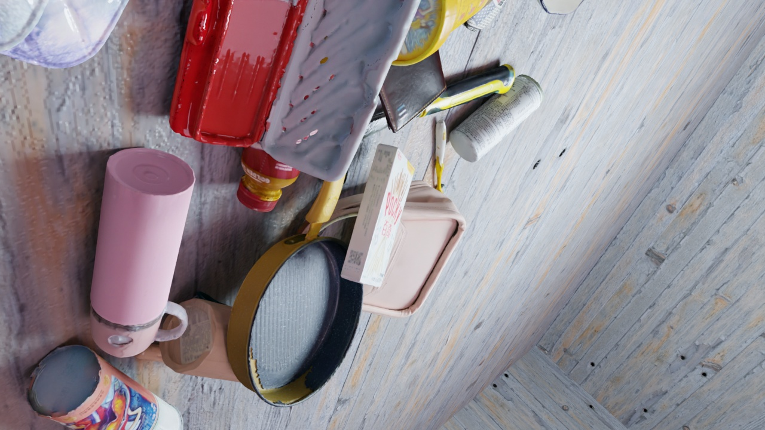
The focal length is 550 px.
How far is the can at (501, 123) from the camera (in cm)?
80.6
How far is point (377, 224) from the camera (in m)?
0.627
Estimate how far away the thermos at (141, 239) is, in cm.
48.1
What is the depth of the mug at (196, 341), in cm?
62.5
